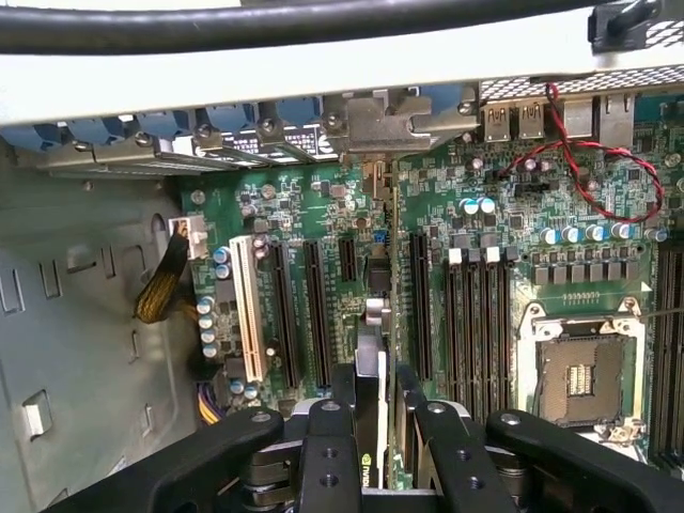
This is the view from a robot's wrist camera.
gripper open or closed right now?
Mostly closed, around a thin upright card
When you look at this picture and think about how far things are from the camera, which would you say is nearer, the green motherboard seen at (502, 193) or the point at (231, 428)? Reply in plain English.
It's the point at (231, 428).
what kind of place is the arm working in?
Inside an open computer case
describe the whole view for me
A black gripper reaches up from the bottom edge over a green circuit board with slots, capacitors and a square socket on the right. Bare grey metal is on the left with a bundle of yellow and black wires beside the board. A twisted red and black wire loops across the upper right, and a thick black cable runs along the top.
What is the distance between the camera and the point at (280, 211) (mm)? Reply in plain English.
Approximately 246 millimetres.
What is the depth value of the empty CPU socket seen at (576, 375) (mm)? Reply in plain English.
254 millimetres, roughly.
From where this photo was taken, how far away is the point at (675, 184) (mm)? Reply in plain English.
235 millimetres from the camera.
